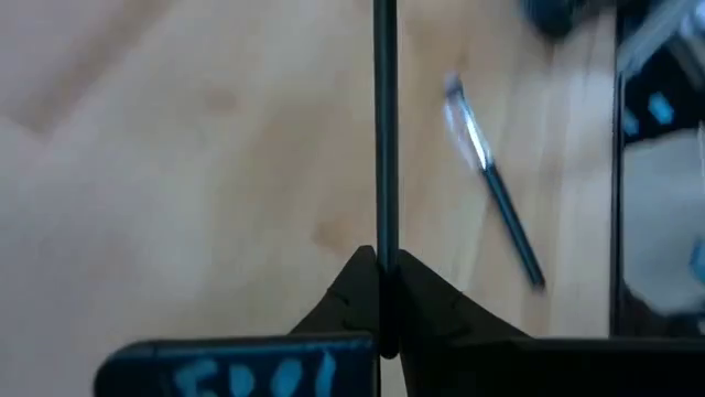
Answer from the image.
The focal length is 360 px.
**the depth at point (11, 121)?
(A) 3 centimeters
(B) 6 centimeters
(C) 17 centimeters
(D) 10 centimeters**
(D) 10 centimeters

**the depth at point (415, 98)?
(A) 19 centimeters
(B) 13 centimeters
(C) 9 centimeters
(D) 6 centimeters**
(A) 19 centimeters

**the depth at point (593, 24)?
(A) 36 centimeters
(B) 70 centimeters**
(A) 36 centimeters

